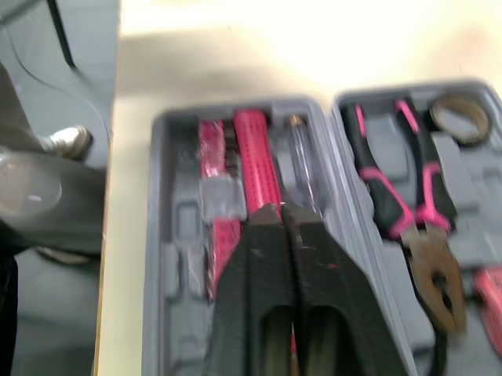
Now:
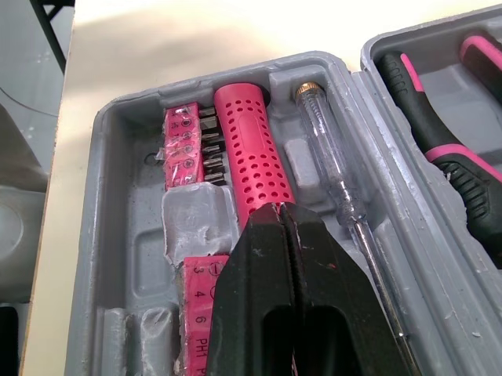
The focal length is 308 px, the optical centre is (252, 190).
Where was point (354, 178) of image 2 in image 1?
[316, 184]
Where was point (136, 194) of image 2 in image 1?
[176, 176]
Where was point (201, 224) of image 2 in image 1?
[223, 201]
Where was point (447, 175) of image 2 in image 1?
[368, 188]
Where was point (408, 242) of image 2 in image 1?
[339, 223]
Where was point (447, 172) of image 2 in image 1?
[369, 186]
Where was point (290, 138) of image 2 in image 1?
[281, 151]
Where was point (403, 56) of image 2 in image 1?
[358, 109]
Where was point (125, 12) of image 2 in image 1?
[164, 31]
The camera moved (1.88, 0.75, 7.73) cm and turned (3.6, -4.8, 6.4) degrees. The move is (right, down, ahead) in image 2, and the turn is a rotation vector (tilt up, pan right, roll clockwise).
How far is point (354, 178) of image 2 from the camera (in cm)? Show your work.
Match in image 1: (316, 184)
Lens distortion: small
Without the rotation = (316, 184) rotated by (-3.6, 4.8, -6.4) degrees = (343, 195)
Parallax in y = 195 − 178 = 17 px
Pixels from centre = 195 − 190 = 5 px
Depth = (focal length × move down − pixels from centre × move ahead) ÷ parallax = (308 × 0.75 − 5 × 7.73) ÷ 17 = (231 − 38.65) ÷ 17 = 192.35 ÷ 17 = 11.3 cm
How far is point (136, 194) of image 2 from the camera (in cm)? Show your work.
Match in image 1: (176, 176)
Lens distortion: small
Without the rotation = (176, 176) rotated by (-3.6, 4.8, -6.4) degrees = (203, 202)
Parallax in x = 203 − 136 = 67 px
Pixels from centre = 203 − 252 = -49 px
Depth = (focal length × move right − pixels from centre × move ahead) ÷ parallax = (308 × 1.88 − (-49) × 7.73) ÷ 67 = (579.04 − (-378.77)) ÷ 67 = 957.81 ÷ 67 = 14.3 cm
